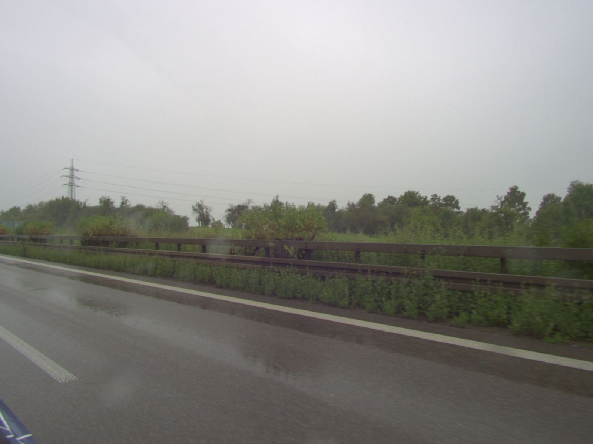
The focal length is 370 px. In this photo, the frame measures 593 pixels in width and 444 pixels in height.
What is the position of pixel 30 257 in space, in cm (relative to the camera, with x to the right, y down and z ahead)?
(-1403, 183, 1918)

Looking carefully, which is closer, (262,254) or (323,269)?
(323,269)

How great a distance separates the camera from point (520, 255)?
228 inches

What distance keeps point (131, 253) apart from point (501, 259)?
11512 mm

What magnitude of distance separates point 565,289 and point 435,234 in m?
2.40

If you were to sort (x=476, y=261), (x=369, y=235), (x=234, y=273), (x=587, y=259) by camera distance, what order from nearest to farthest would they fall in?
(x=587, y=259), (x=476, y=261), (x=369, y=235), (x=234, y=273)

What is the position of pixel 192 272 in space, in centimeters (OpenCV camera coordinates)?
(-290, 137, 1023)

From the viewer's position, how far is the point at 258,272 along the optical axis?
870 centimetres

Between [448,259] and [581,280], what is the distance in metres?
1.94

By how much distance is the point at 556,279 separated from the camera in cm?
527

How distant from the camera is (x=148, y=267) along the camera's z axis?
11.8 metres

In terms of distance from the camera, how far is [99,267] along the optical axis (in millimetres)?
13840

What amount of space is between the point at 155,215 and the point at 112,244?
164 ft

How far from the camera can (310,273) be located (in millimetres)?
7940

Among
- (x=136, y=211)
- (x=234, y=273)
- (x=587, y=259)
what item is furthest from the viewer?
(x=136, y=211)

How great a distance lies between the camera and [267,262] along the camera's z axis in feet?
28.2

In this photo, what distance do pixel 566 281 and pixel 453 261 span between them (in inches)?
63.5

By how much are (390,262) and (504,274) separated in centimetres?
197

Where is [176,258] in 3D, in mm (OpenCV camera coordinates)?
(-3719, 1095, 11333)

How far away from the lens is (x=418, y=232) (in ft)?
23.9

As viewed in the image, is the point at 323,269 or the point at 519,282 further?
the point at 323,269

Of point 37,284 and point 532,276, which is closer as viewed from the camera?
point 532,276

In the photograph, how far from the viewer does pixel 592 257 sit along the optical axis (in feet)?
16.9
